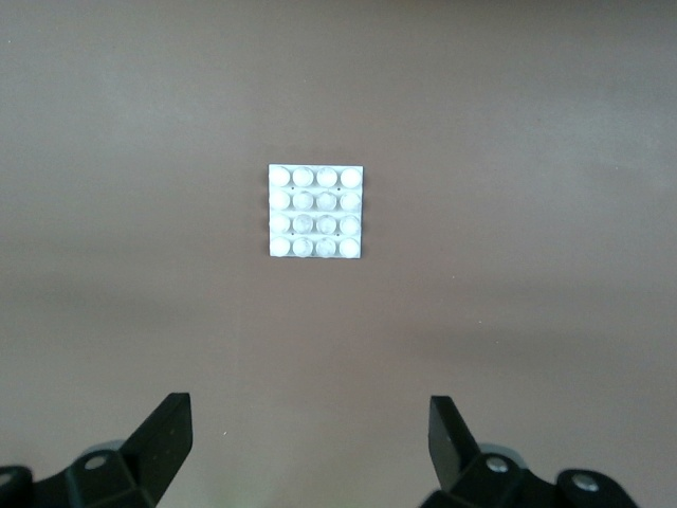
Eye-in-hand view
point <462, 135> distance to camera (centimetres): 55
further back: point <123, 124> or point <271, 428>: point <271, 428>
depth gap point <99, 191> vs point <171, 410> (centimetres): 44
point <418, 252> distance to camera (centimetres): 58
depth reading for point <603, 153> (centimetres): 55
point <271, 428> distance from point <123, 124> (centimetres): 49
straight-line distance point <418, 252> to point <603, 153> (centimetres): 28
